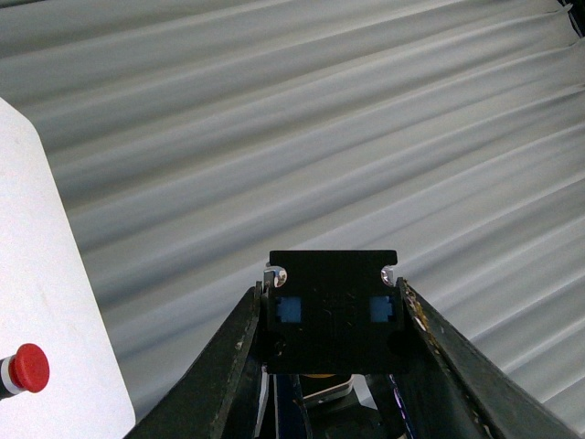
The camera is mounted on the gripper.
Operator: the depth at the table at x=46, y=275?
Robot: ~0.502 m
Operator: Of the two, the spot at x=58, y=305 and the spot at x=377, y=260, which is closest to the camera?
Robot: the spot at x=377, y=260
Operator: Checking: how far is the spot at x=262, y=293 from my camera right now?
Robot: ~0.092 m
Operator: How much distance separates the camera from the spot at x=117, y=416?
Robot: ~0.591 m
